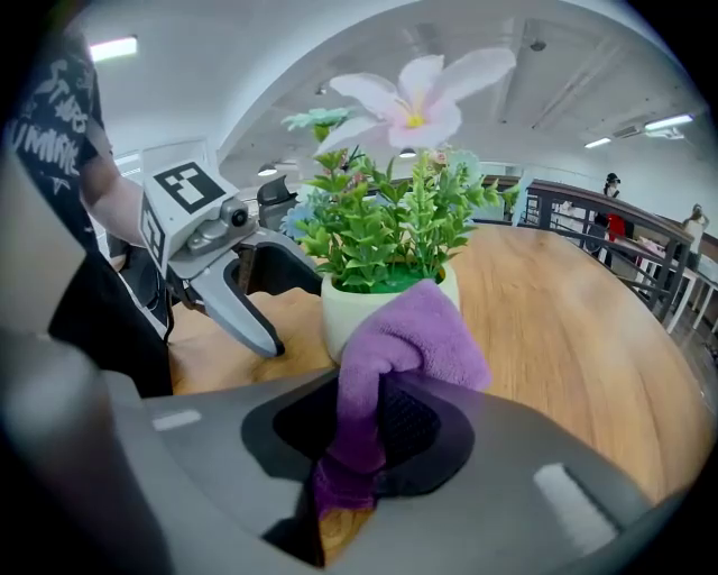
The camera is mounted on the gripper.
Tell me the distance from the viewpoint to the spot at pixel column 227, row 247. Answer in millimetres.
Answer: about 130 mm
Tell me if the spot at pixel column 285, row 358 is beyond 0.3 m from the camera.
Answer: no
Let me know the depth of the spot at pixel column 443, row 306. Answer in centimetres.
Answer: about 9.6 cm
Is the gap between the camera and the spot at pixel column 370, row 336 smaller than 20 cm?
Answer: yes
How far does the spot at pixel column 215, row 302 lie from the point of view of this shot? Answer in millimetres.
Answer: about 105 mm
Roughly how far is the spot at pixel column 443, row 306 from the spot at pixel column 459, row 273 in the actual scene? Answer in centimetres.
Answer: about 22.4 cm
